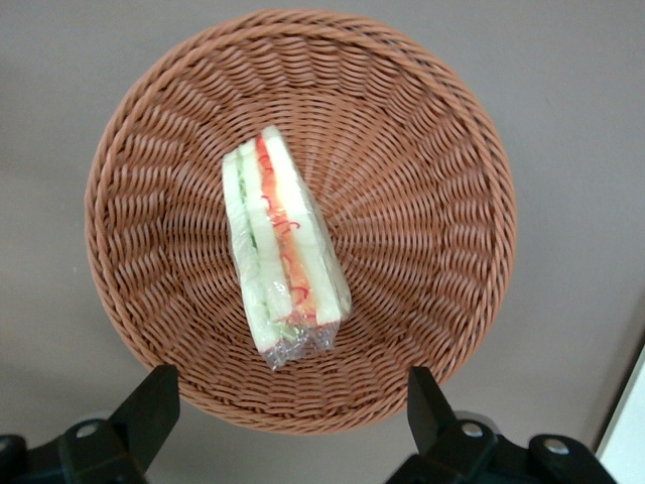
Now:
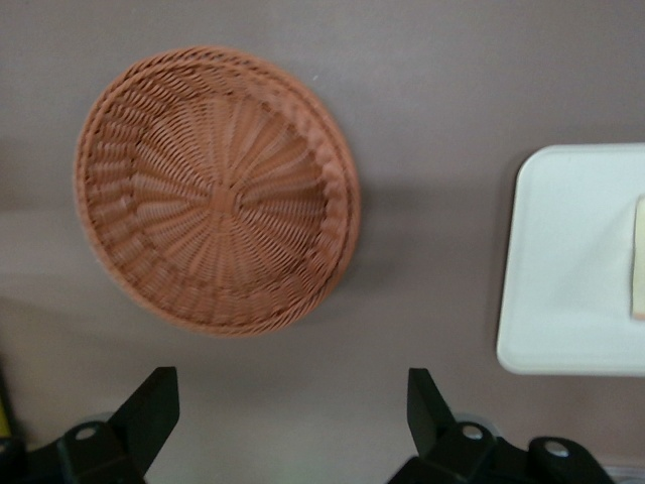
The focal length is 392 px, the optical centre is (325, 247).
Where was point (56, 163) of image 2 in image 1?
[64, 115]
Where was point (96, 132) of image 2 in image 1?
[162, 89]
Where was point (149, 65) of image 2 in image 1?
[285, 20]
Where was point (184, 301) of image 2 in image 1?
[200, 363]
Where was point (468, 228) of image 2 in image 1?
[585, 347]
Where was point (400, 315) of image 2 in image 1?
hidden
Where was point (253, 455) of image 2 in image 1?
out of view
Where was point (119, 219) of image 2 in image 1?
[140, 221]
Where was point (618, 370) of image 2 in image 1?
out of view
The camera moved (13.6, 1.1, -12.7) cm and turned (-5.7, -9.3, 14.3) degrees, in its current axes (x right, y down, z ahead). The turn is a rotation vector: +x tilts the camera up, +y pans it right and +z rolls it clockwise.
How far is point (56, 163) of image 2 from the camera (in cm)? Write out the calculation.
Same point in image 1: (64, 115)
Lens distortion: small
Without the rotation = (64, 115) rotated by (5.7, 9.3, -14.3) degrees = (115, 143)
Parallax in x = 115 − 56 = 59 px
Pixels from centre = 115 − 325 = -210 px
Depth = (focal length × move right − pixels from centre × move ahead) / parallax = (392 × 13.6 − (-210) × (-12.7)) / 59 = (5331.2 − 2667) / 59 = 2664.2 / 59 = 45.2 cm
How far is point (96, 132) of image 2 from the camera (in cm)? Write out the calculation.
Same point in image 1: (162, 89)
Lens distortion: small
Without the rotation = (162, 89) rotated by (5.7, 9.3, -14.3) degrees = (190, 91)
Parallax in x = 190 − 96 = 94 px
Pixels from centre = 190 − 325 = -135 px
Depth = (focal length × move right − pixels from centre × move ahead) / parallax = (392 × 13.6 − (-135) × (-12.7)) / 94 = (5331.2 − 1714.5) / 94 = 3616.7 / 94 = 38.5 cm
